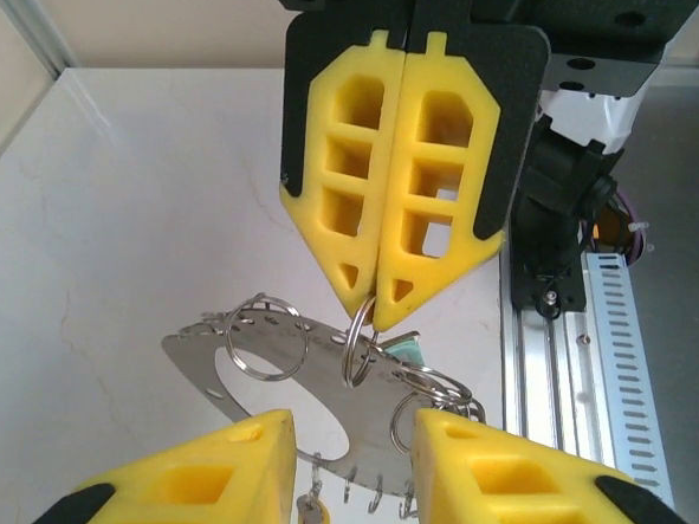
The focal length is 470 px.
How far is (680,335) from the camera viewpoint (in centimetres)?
44.2

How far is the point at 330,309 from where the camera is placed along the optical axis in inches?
19.35

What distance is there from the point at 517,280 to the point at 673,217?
202 mm

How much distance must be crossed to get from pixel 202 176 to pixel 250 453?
1.924 ft

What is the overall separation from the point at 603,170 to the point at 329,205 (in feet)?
1.173

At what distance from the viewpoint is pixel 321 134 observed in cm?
10.1

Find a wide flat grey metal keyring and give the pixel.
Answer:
(209, 357)

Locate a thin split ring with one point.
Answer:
(356,337)

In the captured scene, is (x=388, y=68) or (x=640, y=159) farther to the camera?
(x=640, y=159)

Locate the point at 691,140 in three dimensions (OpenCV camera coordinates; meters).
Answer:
(0.420, -0.150, 0.569)

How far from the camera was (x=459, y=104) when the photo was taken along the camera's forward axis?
9.2 centimetres

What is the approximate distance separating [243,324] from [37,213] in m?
0.618

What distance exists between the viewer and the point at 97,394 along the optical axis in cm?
46.5

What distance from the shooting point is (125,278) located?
0.538 metres

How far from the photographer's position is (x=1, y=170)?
25.90 inches

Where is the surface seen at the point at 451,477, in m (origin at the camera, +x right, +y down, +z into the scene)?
(0.014, 0.030, 0.065)

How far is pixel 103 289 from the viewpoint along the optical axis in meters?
0.532

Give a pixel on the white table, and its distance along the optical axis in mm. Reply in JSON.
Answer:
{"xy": [109, 213], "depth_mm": 594}

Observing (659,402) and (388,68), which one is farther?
(659,402)

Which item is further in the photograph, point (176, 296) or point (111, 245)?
point (111, 245)
